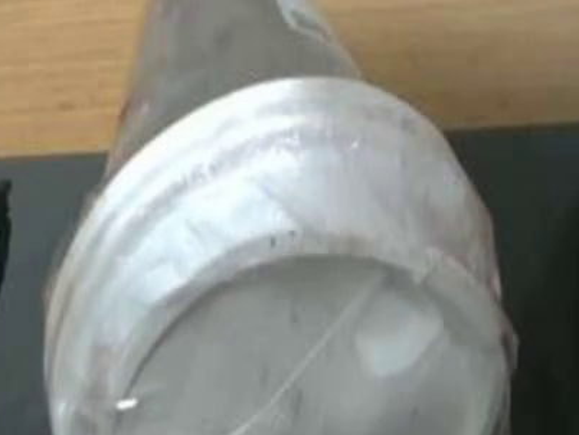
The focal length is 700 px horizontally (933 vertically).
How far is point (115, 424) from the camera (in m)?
0.115
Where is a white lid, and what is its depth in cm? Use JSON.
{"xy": [277, 329], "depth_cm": 11.3}
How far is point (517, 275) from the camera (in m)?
0.207
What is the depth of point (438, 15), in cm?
30.0
